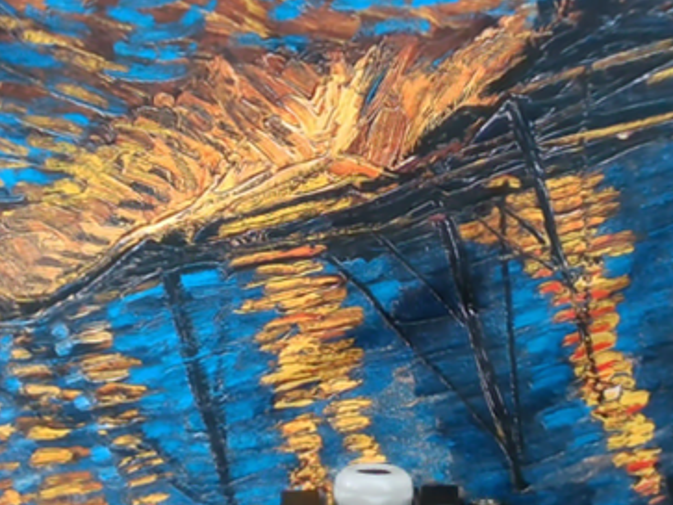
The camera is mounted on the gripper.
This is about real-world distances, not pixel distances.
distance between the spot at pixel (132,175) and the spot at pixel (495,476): 29 cm.
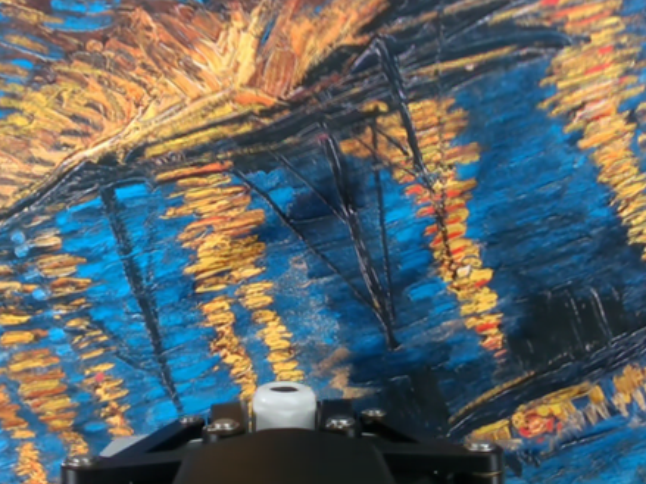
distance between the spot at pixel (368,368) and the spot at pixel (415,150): 16 cm.
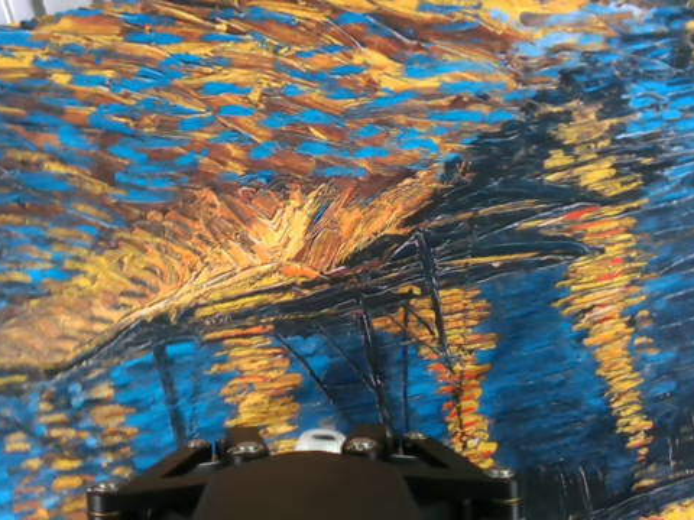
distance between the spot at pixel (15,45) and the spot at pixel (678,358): 50 cm.
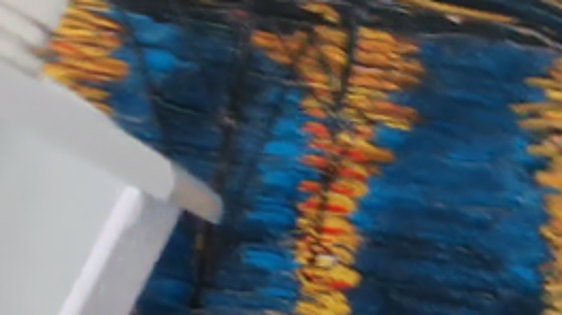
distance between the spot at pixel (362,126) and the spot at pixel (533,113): 8 cm.
